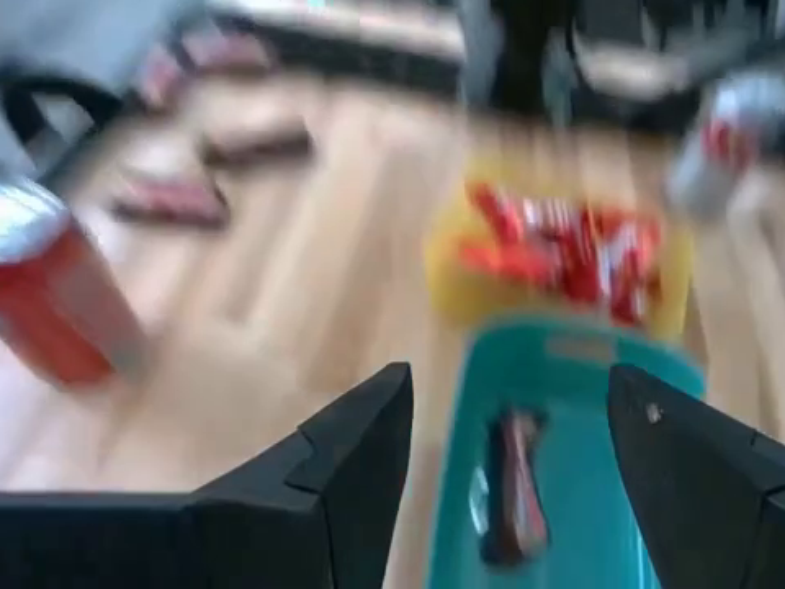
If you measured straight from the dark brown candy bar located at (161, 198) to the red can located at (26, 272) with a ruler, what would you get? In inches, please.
7.1 inches.
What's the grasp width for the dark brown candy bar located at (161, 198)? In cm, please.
3.8 centimeters.
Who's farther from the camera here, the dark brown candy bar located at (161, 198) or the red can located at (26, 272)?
The dark brown candy bar.
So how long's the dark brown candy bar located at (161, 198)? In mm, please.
89 millimeters.
